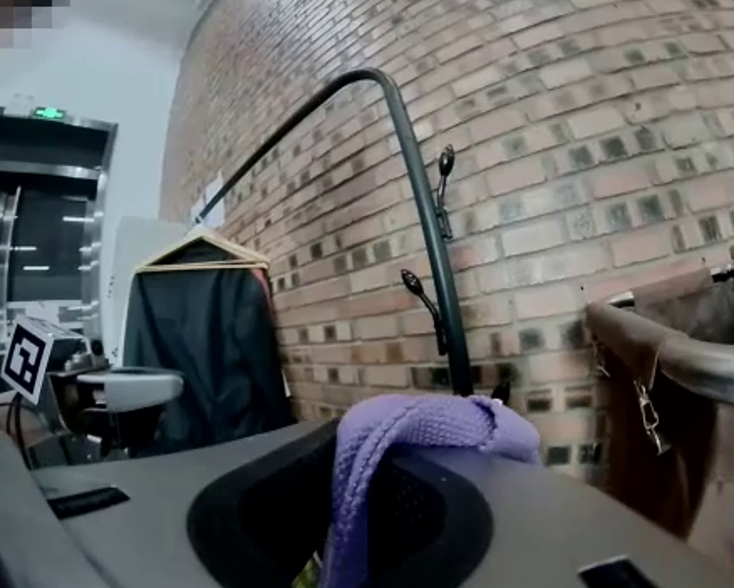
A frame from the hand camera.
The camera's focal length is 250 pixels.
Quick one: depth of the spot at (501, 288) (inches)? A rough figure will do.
18 in

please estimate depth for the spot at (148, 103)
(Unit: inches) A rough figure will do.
73 in

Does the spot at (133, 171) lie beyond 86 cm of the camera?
yep

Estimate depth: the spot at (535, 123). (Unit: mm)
399 mm

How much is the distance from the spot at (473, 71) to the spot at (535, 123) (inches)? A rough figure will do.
8 in

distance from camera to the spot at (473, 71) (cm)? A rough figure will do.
45 cm

